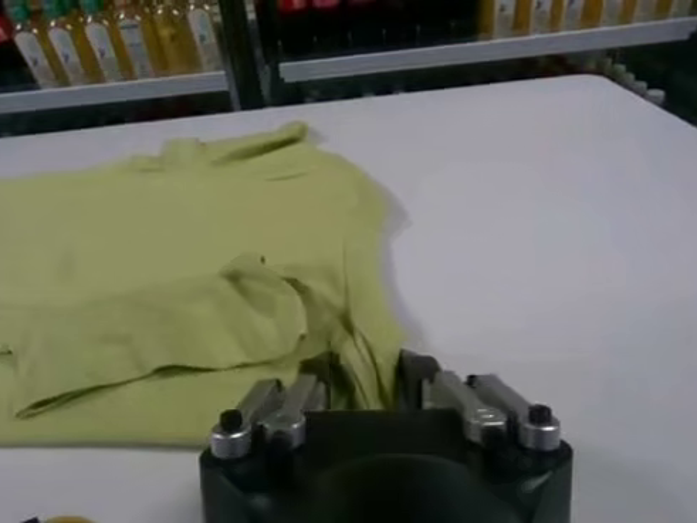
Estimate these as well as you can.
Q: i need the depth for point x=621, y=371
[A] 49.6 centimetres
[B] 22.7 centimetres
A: [B]
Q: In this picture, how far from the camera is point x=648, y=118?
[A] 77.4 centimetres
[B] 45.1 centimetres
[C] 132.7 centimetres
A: [B]
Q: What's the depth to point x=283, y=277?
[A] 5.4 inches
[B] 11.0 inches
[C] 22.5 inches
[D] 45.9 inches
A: [B]
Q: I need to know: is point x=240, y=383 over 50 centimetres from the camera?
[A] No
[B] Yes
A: [A]
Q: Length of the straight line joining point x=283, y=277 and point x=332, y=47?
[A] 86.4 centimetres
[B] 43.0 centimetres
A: [A]
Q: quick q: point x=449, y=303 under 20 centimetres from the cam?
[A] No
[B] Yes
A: [A]
